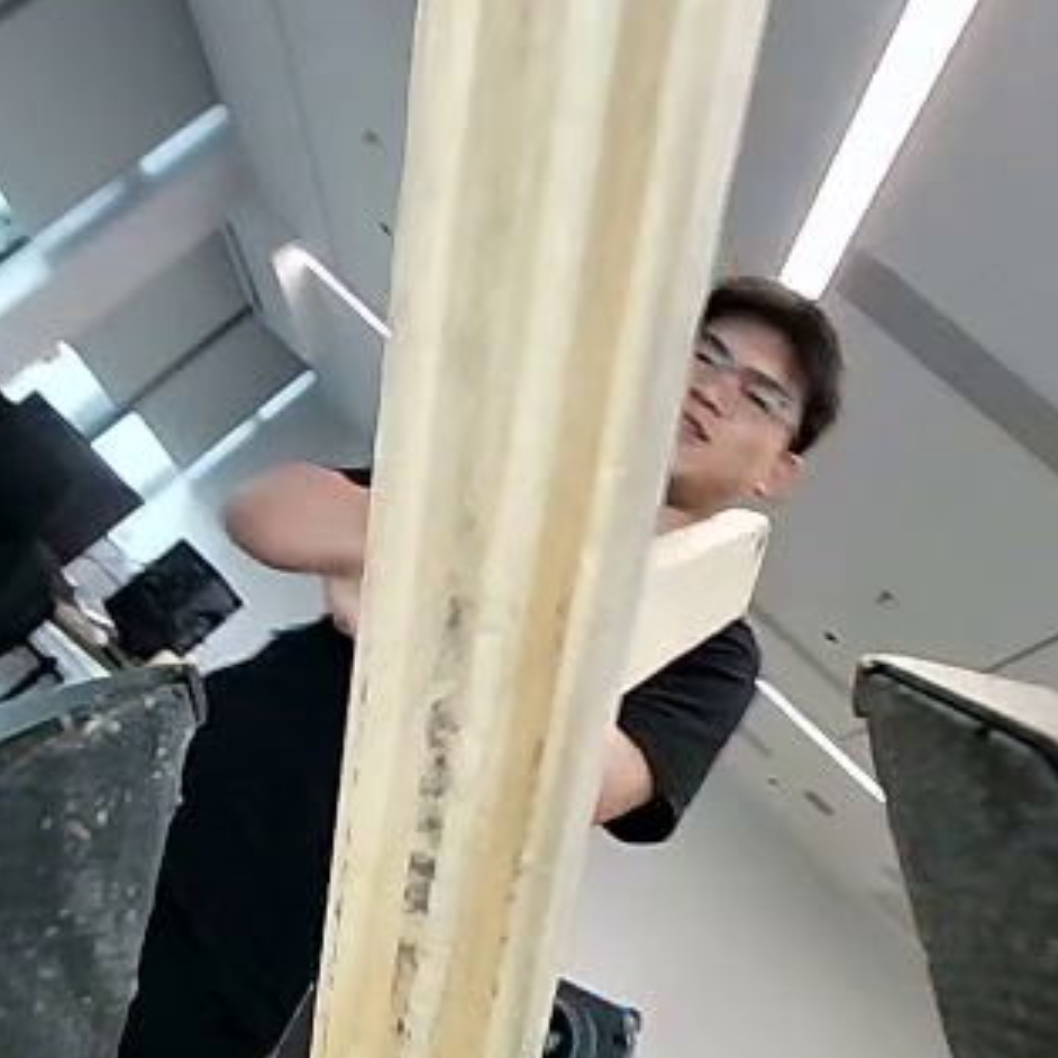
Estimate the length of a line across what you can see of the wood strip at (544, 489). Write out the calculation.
Physical size ≈ 3.7 cm
Opposite edges: (374, 458), (656, 510)
Size in the image = √((656 − 374)² + (510 − 458)²) = 287 px
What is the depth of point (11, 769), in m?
0.070
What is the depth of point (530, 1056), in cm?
17.3
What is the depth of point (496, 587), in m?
0.134
